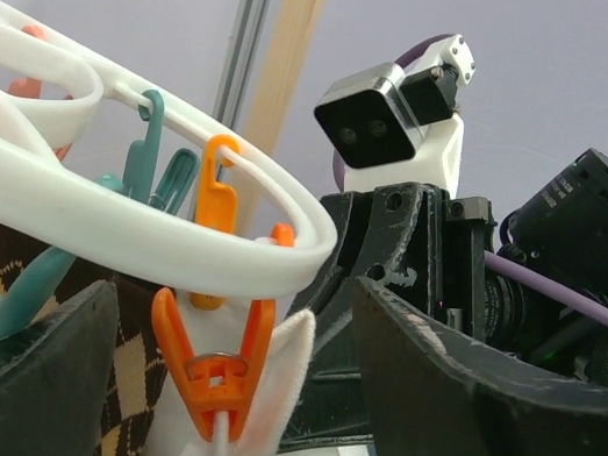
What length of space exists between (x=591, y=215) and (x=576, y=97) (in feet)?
1.23

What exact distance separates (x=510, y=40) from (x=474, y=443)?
22.81 inches

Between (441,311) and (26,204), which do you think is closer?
(26,204)

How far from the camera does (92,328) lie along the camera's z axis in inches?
4.58

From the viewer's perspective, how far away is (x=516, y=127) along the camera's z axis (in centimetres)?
59.1

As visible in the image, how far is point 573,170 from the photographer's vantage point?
0.829 ft

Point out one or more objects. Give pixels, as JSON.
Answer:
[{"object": "orange clothespin", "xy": [214, 367]}]

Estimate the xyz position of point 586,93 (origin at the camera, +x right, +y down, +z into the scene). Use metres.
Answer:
(0.288, -0.139, 0.555)

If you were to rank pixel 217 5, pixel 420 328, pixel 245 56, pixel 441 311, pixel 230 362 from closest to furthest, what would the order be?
pixel 420 328 < pixel 230 362 < pixel 441 311 < pixel 217 5 < pixel 245 56

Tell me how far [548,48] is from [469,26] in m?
0.08

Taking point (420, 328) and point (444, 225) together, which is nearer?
point (420, 328)

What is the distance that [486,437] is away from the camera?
0.07m

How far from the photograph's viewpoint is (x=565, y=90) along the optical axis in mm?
562

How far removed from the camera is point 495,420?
7.1cm

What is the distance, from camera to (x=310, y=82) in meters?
0.68

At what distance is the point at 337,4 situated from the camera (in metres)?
0.64

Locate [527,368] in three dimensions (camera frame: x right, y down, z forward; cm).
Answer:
(3.8, 2.4, 9.1)

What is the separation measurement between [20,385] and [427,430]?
72mm
